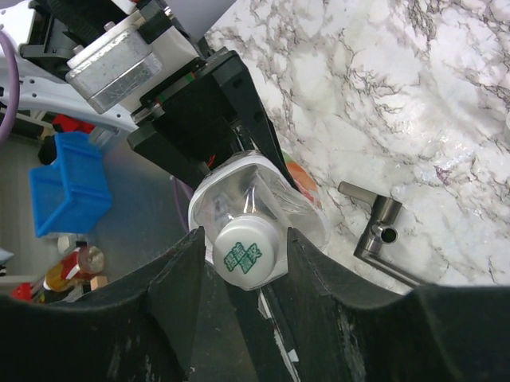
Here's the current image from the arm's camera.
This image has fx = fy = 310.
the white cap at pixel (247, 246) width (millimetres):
27
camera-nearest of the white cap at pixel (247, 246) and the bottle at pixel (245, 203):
white cap
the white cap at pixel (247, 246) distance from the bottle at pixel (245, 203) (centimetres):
5
